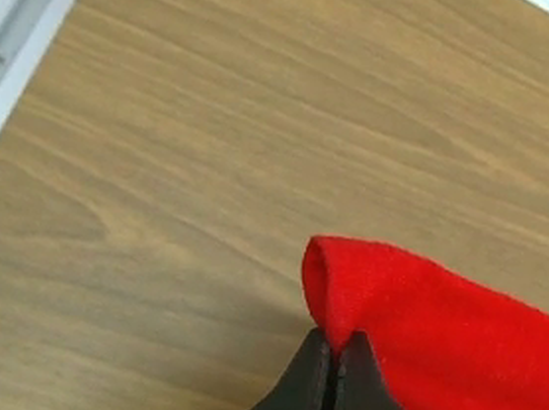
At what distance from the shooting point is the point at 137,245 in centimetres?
25.4

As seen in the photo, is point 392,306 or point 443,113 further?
point 443,113

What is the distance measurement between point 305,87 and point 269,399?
0.610 ft

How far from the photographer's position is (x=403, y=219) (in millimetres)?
273

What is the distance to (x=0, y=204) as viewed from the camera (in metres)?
0.250

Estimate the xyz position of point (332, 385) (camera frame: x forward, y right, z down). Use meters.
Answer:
(0.117, 0.009, 0.028)

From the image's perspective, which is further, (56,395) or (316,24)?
(316,24)

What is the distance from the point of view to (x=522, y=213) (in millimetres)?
282

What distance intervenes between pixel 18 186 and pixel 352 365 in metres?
0.161

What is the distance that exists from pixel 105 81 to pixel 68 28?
2.2cm

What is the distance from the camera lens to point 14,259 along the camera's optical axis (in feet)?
0.807

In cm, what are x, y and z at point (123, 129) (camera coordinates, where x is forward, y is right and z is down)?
(26.4, -4.9, -2.5)

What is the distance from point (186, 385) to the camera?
0.801 ft

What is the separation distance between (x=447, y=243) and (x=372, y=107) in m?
0.057

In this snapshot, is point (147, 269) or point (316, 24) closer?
point (147, 269)

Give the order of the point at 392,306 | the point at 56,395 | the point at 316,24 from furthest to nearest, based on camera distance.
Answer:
the point at 316,24 → the point at 56,395 → the point at 392,306

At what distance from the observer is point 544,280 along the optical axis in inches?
10.89

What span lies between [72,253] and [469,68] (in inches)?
6.31

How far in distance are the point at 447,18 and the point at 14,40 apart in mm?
160

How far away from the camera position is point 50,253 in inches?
9.79

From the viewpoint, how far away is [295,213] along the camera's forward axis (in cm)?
26.6

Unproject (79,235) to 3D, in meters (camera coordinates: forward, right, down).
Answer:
(0.252, -0.060, 0.010)

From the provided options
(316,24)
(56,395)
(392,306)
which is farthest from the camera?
(316,24)
